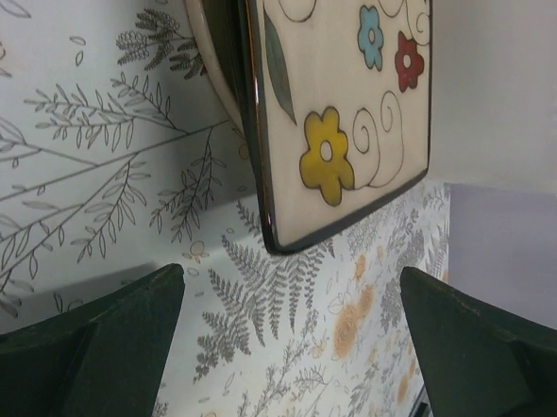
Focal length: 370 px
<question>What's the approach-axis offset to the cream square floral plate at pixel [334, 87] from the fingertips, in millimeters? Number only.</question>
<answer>88</answer>
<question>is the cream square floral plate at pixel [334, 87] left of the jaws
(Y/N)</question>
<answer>N</answer>
